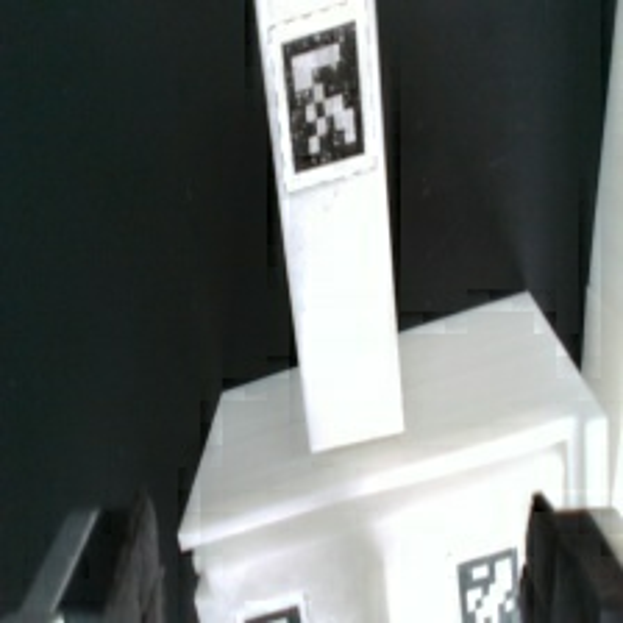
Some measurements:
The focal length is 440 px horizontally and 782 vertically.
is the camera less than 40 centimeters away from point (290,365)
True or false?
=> true
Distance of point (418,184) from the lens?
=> 18 centimeters
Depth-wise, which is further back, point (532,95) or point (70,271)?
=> point (70,271)
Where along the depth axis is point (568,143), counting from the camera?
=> 17 centimeters
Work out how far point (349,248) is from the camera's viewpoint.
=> 13 centimeters
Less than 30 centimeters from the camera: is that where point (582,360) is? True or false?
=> true
